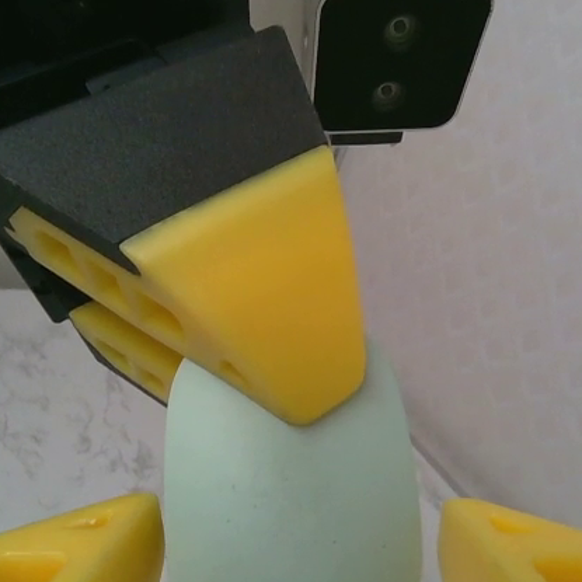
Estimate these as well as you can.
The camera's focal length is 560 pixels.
whats the distance gripper tips -> the case near x=292, y=560
-> 1.1 cm
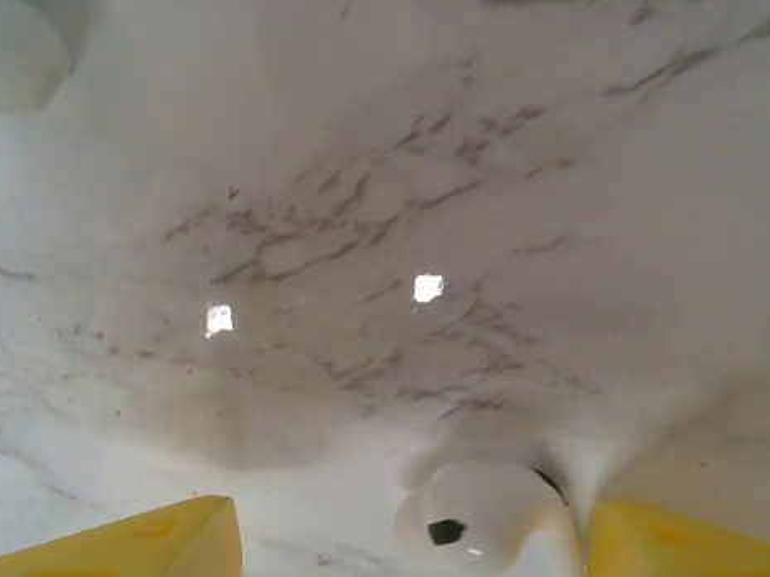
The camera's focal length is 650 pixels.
whats the distance gripper tips -> the earbud near x=475, y=516
-> 1.3 cm
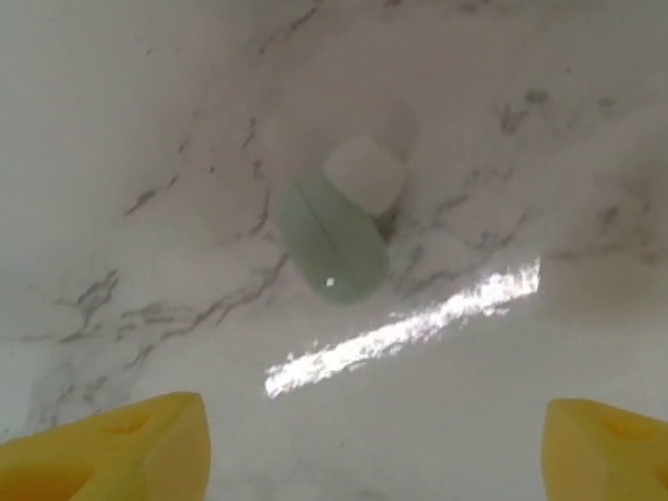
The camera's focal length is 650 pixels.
whats the distance gripper tips -> the loose earbud near x=332, y=240
A. 3.2 cm
B. 5.4 cm
-> A
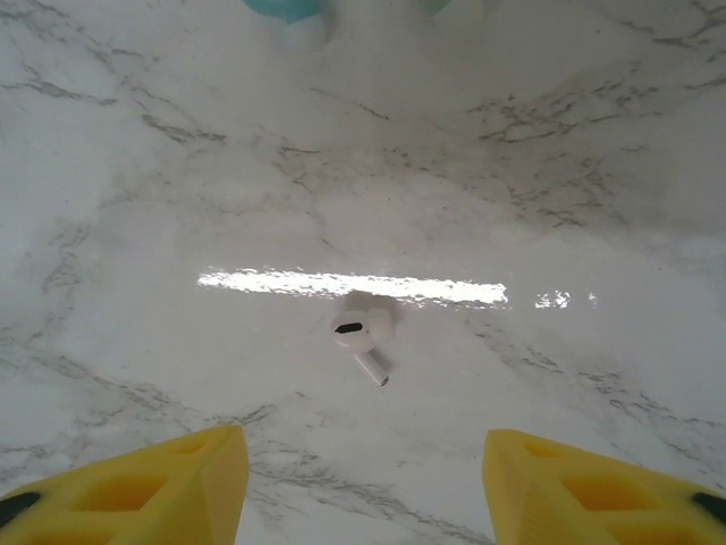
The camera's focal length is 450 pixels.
whats the distance gripper tips -> the earbud near x=361, y=337
A. 6.3 cm
B. 3.3 cm
-> A
